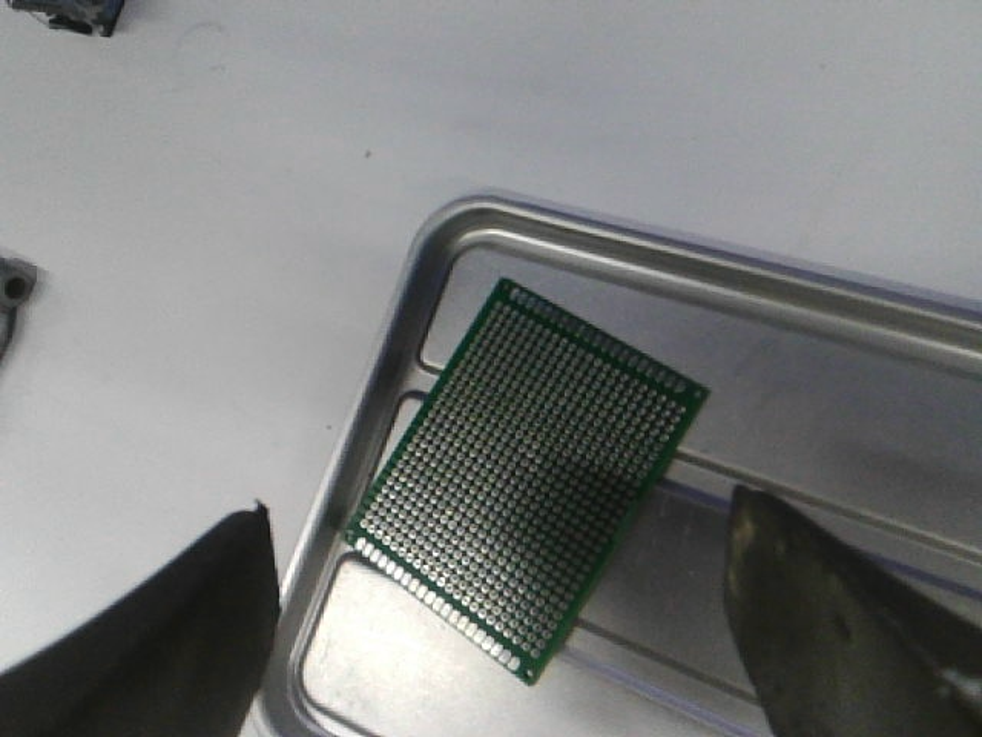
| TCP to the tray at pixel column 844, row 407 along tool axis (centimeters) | 5.9 |
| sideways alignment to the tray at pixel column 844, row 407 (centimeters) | 7.7 right |
